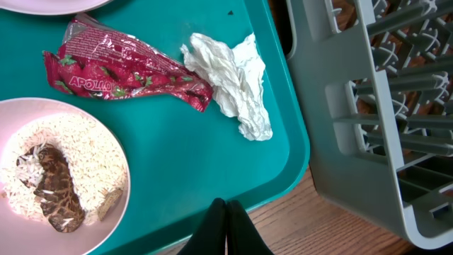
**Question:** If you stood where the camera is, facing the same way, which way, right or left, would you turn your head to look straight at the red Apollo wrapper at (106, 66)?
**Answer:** Left

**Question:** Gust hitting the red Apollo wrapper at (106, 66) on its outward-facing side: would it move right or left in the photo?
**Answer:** Right

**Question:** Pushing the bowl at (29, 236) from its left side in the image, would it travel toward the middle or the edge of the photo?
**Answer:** The middle

